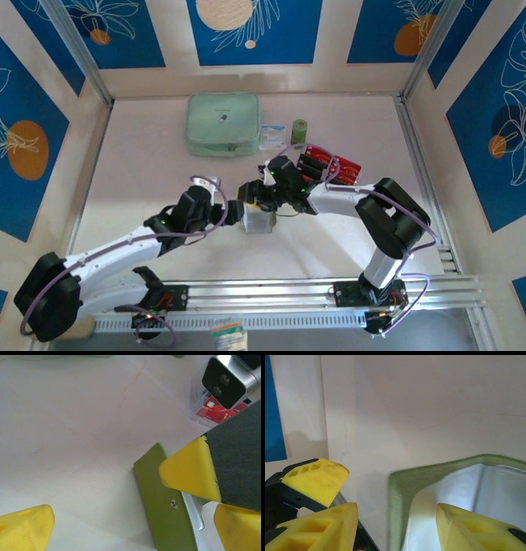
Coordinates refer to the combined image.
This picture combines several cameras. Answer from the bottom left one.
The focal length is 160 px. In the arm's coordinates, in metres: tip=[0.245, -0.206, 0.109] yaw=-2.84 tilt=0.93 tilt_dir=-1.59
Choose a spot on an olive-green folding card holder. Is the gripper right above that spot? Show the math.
Olive-green folding card holder: pixel (163, 510)
Where the gripper would land: (99, 517)
Error right in the image ≈ 0.052 m
Error up in the image ≈ 0.005 m
Image right, in the arm's axes = (cos(yaw), sin(yaw)) = (cos(-2.84), sin(-2.84)) = (-0.955, -0.297)
Image up, in the arm's axes = (-sin(yaw), cos(yaw)) = (0.297, -0.955)
Move = error right × image right + error up × image up = 0.052 × (-0.955, -0.297) + 0.005 × (0.297, -0.955) = (-0.048, -0.020) m
Target = tip + move = (0.245, -0.206) + (-0.048, -0.020) = (0.197, -0.226) m
Length of the move = √((-0.048)² + (-0.020)²) = 0.052 m
Lined up (within 0.02 m)? 0.052 ≥ 0.02, so no
